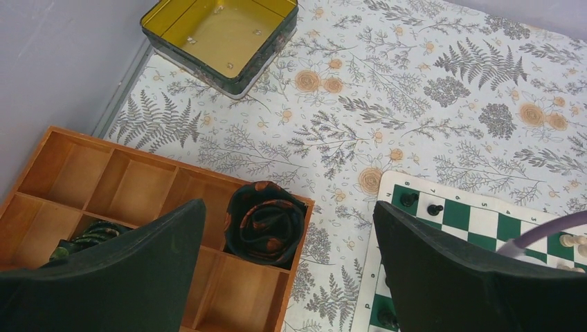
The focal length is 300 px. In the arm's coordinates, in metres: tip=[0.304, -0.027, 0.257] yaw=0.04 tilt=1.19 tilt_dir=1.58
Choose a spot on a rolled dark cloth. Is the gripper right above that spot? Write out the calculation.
Rolled dark cloth: pixel (264, 223)
Where the gripper would land: (283, 239)
Offset right in the image ≈ -0.022 m
Offset up in the image ≈ 0.019 m
Image right, in the arm's axes = (cos(yaw), sin(yaw)) = (cos(0.04), sin(0.04)) = (0.999, 0.040)
Image up, in the arm's axes = (-sin(yaw), cos(yaw)) = (-0.040, 0.999)
Move = offset right × image right + offset up × image up = -0.022 × (0.999, 0.040) + 0.019 × (-0.040, 0.999) = (-0.023, 0.018) m
Target = tip + move = (0.304, -0.027) + (-0.023, 0.018) = (0.281, -0.009) m
Distance to move = √((-0.023)² + 0.018²) = 0.029 m
Lined up (within 0.02 m)? 0.029 ≥ 0.02, so no
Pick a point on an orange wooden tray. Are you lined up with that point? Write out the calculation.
Orange wooden tray: pixel (76, 166)
Where the gripper would land: (283, 239)
Offset right in the image ≈ -0.278 m
Offset up in the image ≈ 0.099 m
Image right, in the arm's axes = (cos(yaw), sin(yaw)) = (cos(0.04), sin(0.04)) = (0.999, 0.040)
Image up, in the arm's axes = (-sin(yaw), cos(yaw)) = (-0.040, 0.999)
Move = offset right × image right + offset up × image up = -0.278 × (0.999, 0.040) + 0.099 × (-0.040, 0.999) = (-0.282, 0.088) m
Target = tip + move = (0.304, -0.027) + (-0.282, 0.088) = (0.022, 0.061) m
Distance to move = √((-0.282)² + 0.088²) = 0.295 m
Lined up (within 0.02 m)? 0.295 ≥ 0.02, so no
